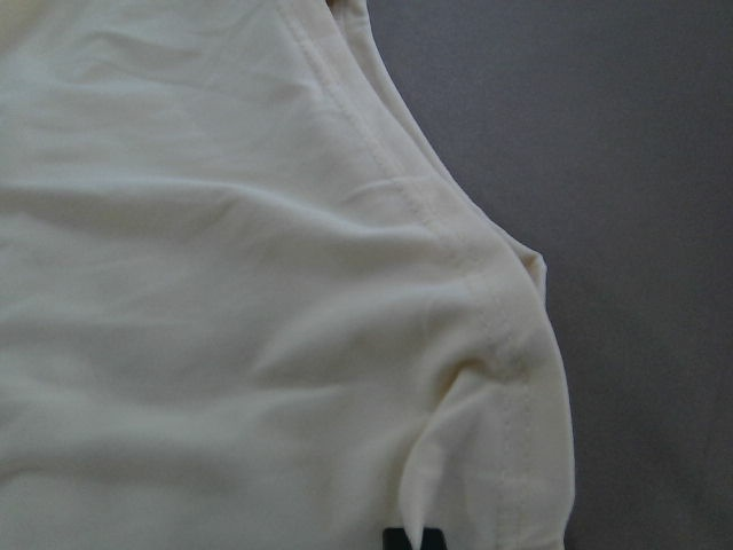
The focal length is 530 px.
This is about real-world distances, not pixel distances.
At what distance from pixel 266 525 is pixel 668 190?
0.174m

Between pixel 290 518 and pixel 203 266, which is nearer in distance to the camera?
pixel 290 518

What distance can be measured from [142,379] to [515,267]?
130 mm

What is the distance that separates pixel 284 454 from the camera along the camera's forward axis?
0.534ft

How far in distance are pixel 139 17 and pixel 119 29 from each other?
0.011 meters

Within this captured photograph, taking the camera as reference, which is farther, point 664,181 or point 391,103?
point 391,103

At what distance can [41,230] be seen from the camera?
210 millimetres

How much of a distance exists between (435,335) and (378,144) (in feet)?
0.276

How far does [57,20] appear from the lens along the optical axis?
271 millimetres

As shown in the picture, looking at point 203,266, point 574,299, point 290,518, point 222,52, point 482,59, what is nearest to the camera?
point 290,518

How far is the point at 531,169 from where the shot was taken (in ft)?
0.655

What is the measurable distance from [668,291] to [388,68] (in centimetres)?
14.2

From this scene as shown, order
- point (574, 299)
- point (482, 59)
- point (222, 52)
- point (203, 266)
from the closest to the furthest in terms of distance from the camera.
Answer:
point (574, 299) < point (203, 266) < point (482, 59) < point (222, 52)

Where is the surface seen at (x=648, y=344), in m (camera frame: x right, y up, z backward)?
(0.090, -0.023, -0.169)

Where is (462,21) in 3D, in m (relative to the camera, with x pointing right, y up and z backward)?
(0.041, 0.111, -0.232)

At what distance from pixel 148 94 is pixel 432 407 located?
18.9cm

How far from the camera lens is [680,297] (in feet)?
0.569

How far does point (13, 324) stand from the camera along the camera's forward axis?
0.190 metres

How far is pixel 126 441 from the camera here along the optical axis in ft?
0.547

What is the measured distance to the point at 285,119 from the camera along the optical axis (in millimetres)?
224

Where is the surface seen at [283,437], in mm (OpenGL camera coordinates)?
(-26, -51, -165)

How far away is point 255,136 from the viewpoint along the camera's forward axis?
0.741ft

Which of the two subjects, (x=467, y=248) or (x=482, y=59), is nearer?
(x=467, y=248)
